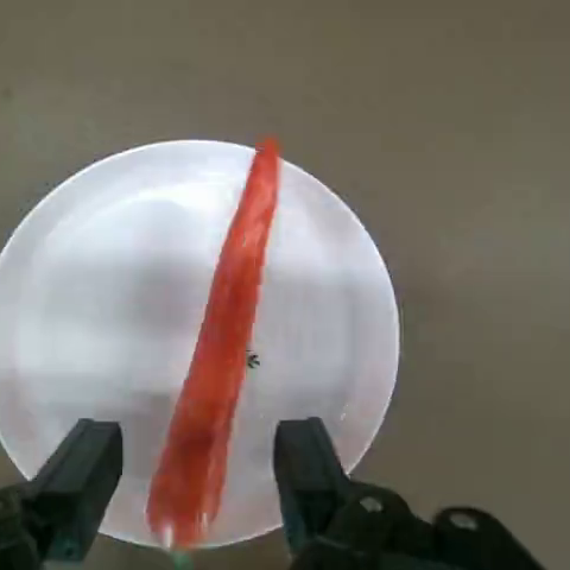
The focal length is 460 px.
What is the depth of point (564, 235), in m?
0.23
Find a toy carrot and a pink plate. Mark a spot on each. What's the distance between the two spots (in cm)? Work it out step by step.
Toy carrot: at (228, 346), depth ≈ 20.4 cm
Pink plate: at (83, 310), depth ≈ 20.4 cm
Gap across the image ≈ 6.6 cm
Depth gap = 20.4 - 20.4 = 0.0 cm
Straight-line distance = √(gap across the image² + depth gap²) = √(6.6² + 0.0²) = 6.6 cm
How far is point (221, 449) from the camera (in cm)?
20.5
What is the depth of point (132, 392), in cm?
21.4
